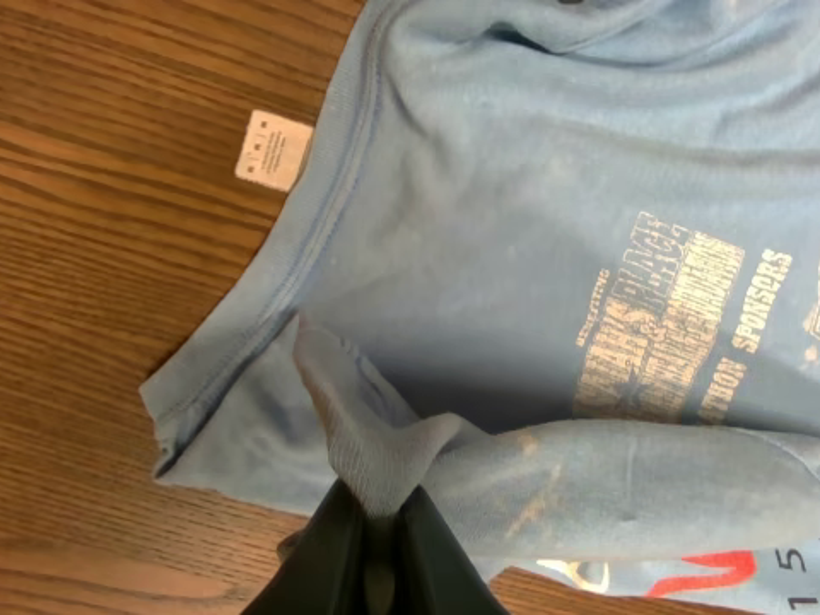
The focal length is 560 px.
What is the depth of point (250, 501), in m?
0.23
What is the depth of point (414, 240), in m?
0.22
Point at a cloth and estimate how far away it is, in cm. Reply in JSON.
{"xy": [598, 231], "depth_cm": 22.4}
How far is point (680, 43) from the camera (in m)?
0.21
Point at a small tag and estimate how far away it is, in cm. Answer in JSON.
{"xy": [275, 137], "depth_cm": 21.2}
